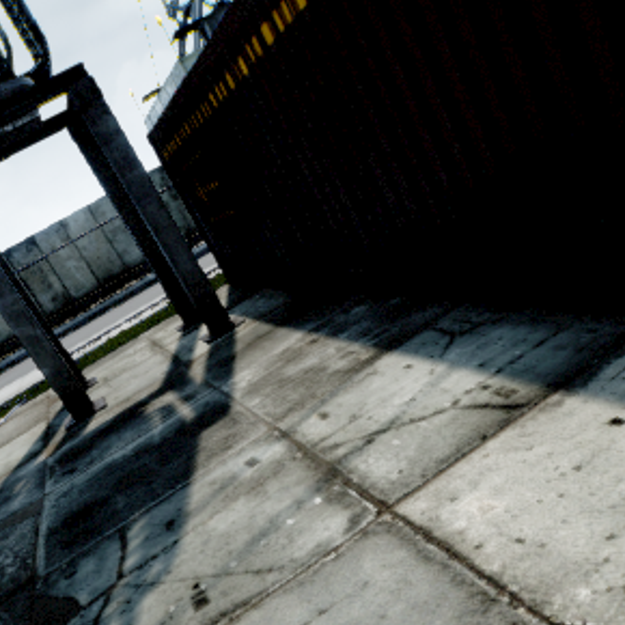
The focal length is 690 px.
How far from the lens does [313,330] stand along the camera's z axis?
7168 mm

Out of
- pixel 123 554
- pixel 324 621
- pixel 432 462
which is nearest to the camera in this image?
pixel 324 621

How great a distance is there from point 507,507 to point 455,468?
1.66 feet

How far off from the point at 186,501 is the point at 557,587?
2906 millimetres

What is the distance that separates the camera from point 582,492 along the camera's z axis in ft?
8.84

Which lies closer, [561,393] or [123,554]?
[561,393]

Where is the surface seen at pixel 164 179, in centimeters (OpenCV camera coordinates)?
(-596, -513, 2884)

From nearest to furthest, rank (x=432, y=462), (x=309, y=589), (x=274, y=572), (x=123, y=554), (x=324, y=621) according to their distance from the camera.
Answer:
(x=324, y=621), (x=309, y=589), (x=274, y=572), (x=432, y=462), (x=123, y=554)

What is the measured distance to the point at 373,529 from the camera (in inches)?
124

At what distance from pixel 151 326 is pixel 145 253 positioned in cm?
312

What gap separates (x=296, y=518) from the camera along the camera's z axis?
11.9 feet

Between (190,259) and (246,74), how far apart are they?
8.65 ft

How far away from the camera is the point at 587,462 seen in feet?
9.41

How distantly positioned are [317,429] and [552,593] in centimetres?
251

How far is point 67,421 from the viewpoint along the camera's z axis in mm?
8966

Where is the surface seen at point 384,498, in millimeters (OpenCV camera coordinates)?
(364, 948, 3374)

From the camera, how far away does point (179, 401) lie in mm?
7189

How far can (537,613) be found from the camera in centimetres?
221

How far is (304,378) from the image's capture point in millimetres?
5839

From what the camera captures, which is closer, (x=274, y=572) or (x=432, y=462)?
(x=274, y=572)

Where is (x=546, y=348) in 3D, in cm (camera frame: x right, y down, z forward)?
(138, 23, 411)

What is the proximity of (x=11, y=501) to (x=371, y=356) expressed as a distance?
413 cm

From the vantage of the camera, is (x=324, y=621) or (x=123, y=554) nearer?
(x=324, y=621)
